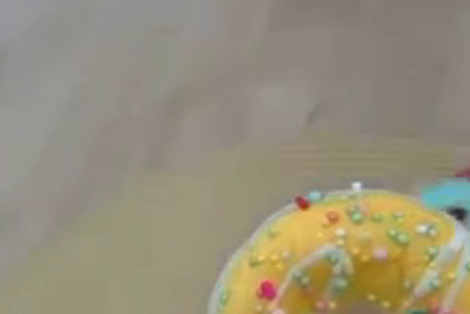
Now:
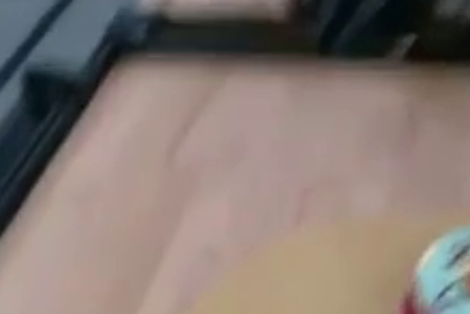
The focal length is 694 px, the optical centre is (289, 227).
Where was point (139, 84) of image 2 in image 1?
out of view
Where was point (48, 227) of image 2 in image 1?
out of view
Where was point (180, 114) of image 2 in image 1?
out of view
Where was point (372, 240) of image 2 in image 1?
[281, 191]
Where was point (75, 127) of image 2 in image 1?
out of view
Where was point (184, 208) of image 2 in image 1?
out of view
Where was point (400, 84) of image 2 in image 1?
out of view
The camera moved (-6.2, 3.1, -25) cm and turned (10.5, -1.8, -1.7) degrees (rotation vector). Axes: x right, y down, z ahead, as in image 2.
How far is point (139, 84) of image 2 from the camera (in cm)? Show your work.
Same point in image 1: out of view, so can't triangulate
Depth by eye ~ 75.4 cm
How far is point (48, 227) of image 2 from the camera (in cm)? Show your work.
Same point in image 1: out of view, so can't triangulate
Depth by eye ~ 61.9 cm
